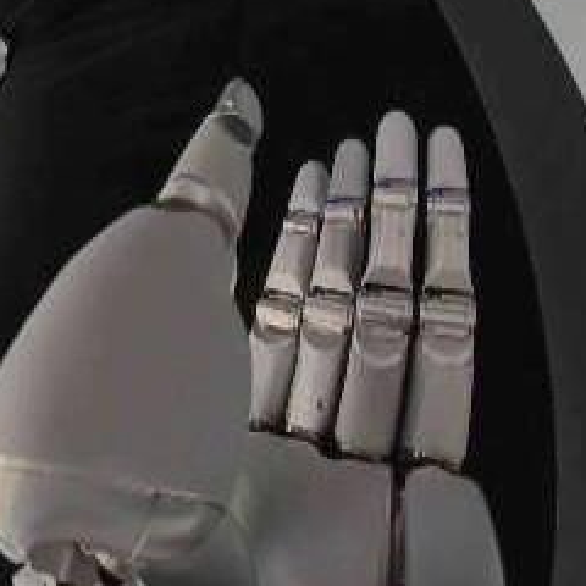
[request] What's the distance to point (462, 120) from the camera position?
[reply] ~26.0 in
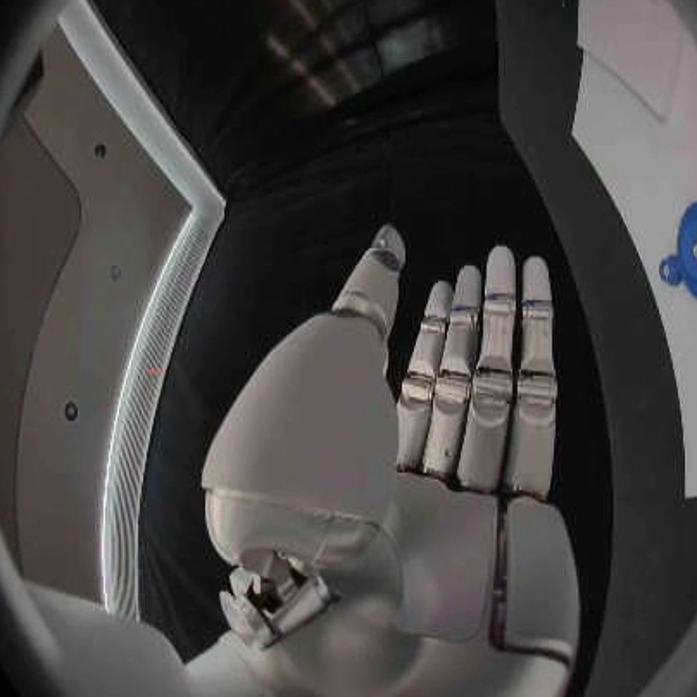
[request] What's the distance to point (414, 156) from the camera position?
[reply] ~34.7 in
